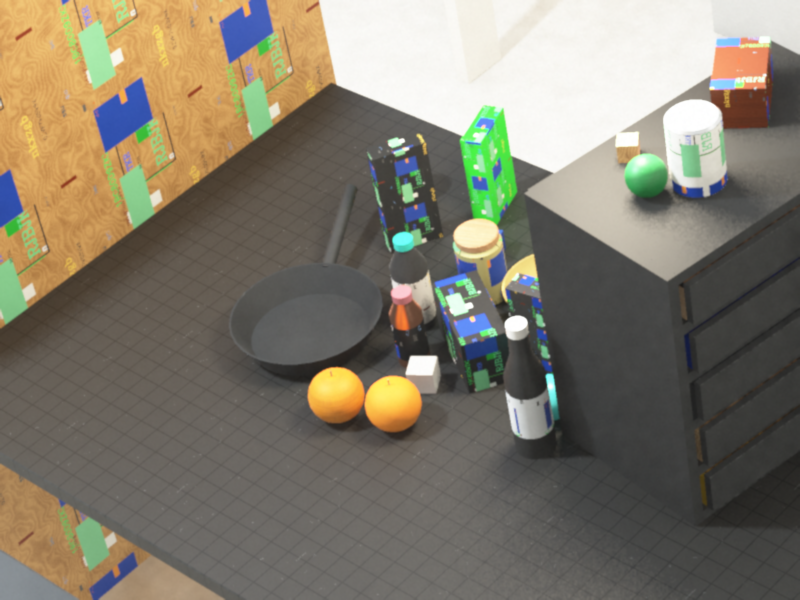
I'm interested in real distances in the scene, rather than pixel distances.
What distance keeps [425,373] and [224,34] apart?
788 mm

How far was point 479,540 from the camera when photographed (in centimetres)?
338.7

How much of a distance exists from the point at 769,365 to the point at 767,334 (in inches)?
1.87

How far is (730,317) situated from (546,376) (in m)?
0.360

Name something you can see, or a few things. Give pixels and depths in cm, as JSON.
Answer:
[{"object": "jar", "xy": [481, 254], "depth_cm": 370.1}, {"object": "can", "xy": [695, 149], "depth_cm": 313.1}]

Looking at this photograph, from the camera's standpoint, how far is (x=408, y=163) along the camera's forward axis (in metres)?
3.817

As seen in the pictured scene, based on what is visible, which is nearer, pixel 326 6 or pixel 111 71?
pixel 111 71

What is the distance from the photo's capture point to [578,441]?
3.499m

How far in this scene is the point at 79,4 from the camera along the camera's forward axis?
3.806m

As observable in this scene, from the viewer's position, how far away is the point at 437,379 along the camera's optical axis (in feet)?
11.950

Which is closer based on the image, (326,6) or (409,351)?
(409,351)

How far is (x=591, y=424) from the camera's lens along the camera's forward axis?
343.8 centimetres

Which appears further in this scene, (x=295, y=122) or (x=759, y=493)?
(x=295, y=122)

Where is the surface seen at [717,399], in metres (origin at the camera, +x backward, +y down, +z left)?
(-3.225, 0.131, -0.419)

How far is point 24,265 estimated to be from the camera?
391.3cm

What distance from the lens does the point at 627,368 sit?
10.723 ft

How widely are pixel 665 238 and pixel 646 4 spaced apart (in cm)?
245.7

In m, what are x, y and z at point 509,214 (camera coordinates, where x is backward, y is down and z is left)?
(-3.941, -0.138, -0.177)
